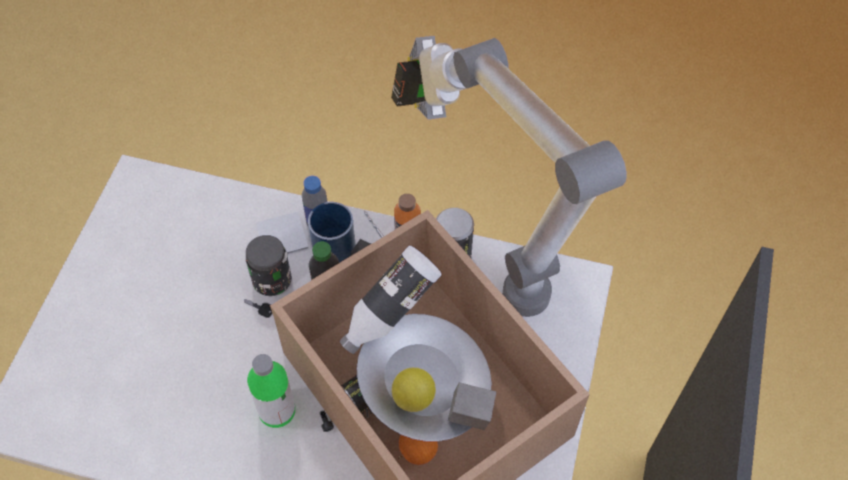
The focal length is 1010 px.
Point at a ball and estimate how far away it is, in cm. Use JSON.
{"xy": [413, 389], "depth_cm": 148.0}
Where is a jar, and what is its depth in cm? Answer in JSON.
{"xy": [268, 265], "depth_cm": 166.3}
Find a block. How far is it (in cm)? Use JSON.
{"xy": [472, 406], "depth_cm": 149.0}
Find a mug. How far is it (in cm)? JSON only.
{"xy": [332, 226], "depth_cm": 181.5}
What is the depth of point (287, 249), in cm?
179.1
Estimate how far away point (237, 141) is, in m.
2.964
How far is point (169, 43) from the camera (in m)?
3.167
